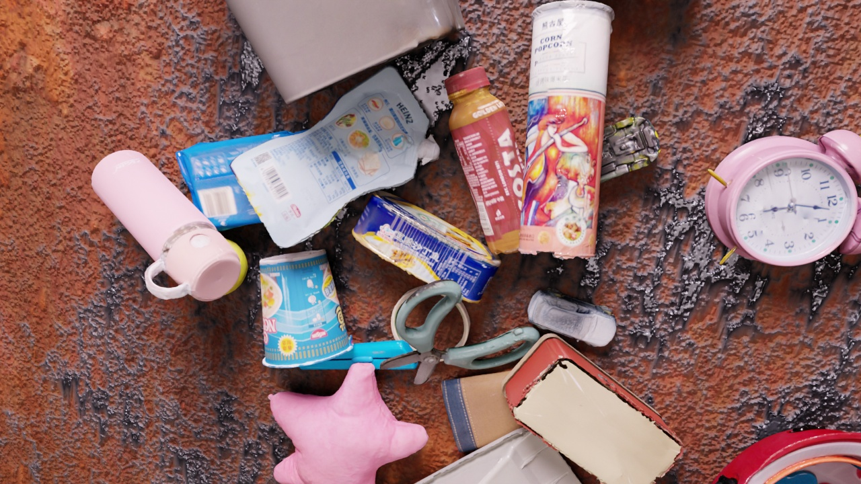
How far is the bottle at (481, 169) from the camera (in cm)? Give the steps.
Edge pixels: (459, 72), (517, 251)
True size ≈ 18.1 cm
Size in pixels = √((517 − 459)² + (251 − 72)²) = 188 px
Focal length ≈ 620 px
Distance from the camera = focal length × true size / size in pixels = 620 × 18.1 / 188 = 59.7 cm
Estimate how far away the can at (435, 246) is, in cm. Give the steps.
Edge pixels: (362, 211), (488, 281)
True size ≈ 14.4 cm
Size in pixels = √((488 − 362)² + (281 − 211)²) = 144 px
Distance from the camera = focal length × true size / size in pixels = 620 × 14.4 / 144 = 62.0 cm
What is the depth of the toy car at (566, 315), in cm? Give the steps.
Edge pixels: (528, 303), (615, 332)
True size ≈ 9.3 cm
Size in pixels = √((615 − 528)² + (332 − 303)²) = 92 px
Distance from the camera = focal length × true size / size in pixels = 620 × 9.3 / 92 = 62.7 cm
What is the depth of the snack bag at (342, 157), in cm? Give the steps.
Edge pixels: (254, 210), (423, 108)
True size ≈ 19.0 cm
Size in pixels = √((423 − 254)² + (210 − 108)²) = 197 px
Distance from the camera = focal length × true size / size in pixels = 620 × 19.0 / 197 = 59.8 cm
